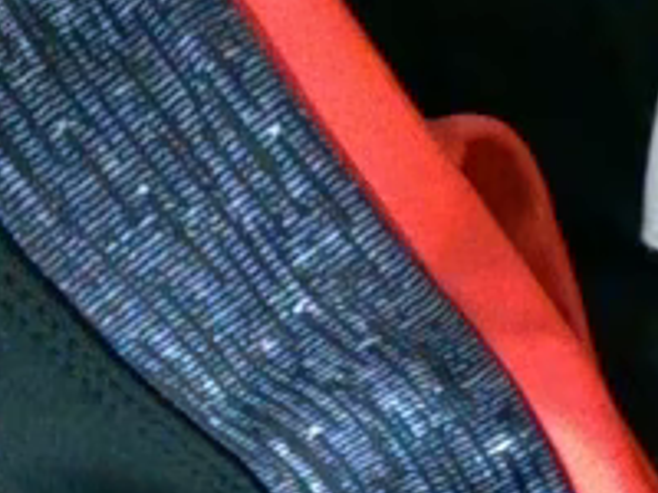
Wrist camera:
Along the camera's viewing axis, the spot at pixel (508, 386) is 4.8 in out.
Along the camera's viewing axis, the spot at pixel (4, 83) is 5.6 in out.
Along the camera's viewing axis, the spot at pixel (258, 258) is 5.2 in out.
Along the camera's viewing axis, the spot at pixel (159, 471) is 6.1 in out.
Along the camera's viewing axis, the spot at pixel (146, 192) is 5.4 in out.
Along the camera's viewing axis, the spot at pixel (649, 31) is 5.5 in out.
